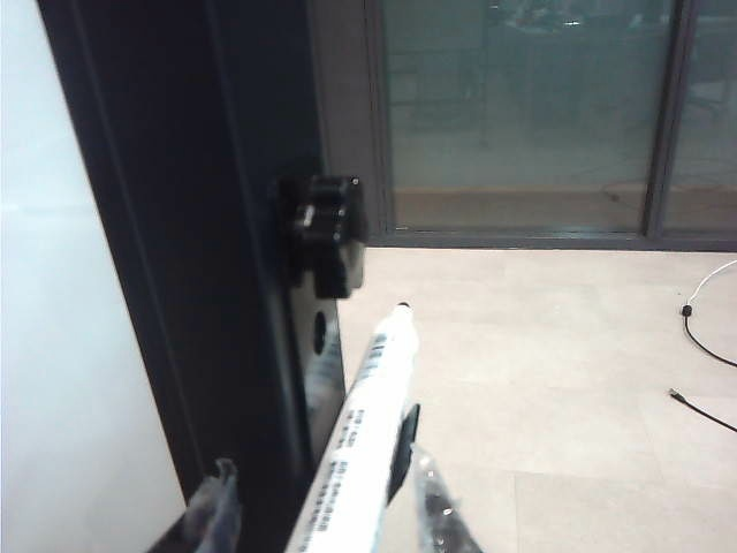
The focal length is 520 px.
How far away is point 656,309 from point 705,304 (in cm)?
17.3

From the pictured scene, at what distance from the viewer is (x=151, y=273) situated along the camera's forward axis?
90mm

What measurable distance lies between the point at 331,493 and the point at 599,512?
1198 mm

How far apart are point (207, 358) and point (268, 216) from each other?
0.098ft

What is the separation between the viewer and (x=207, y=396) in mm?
101

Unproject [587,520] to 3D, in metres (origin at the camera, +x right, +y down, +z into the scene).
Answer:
(0.439, 0.506, 1.086)

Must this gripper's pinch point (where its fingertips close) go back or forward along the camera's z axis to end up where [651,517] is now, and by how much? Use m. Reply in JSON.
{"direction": "forward", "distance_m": 0.985}

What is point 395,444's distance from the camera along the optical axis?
0.124m

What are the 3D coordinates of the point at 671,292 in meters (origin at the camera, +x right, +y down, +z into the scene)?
(1.072, 0.062, 1.902)

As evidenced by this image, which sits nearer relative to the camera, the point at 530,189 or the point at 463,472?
the point at 463,472

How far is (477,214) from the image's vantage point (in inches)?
80.51

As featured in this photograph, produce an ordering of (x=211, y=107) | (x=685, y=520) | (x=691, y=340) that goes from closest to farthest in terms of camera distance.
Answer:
1. (x=211, y=107)
2. (x=685, y=520)
3. (x=691, y=340)

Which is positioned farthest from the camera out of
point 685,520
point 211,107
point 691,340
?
point 691,340

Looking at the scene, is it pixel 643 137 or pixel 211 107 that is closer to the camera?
pixel 211 107

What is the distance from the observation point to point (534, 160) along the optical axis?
1.925 metres

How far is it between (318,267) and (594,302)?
1.924 metres

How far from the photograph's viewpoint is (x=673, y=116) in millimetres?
1847

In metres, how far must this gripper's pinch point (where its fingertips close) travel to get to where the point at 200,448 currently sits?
0.030

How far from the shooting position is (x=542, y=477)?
3.900 ft

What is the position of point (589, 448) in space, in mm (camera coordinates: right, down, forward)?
(512, 416, 1260)

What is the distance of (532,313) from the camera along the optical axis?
1792 millimetres

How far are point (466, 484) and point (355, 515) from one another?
46.79 inches

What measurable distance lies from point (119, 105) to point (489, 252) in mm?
2200

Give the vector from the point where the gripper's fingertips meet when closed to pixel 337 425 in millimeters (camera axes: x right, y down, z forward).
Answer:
(0, -2, 25)

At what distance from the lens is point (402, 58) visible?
5.943 ft

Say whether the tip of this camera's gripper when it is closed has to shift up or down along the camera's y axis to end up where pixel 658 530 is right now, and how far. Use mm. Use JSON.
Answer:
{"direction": "down", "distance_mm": 475}

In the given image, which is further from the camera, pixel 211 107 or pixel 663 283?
pixel 663 283
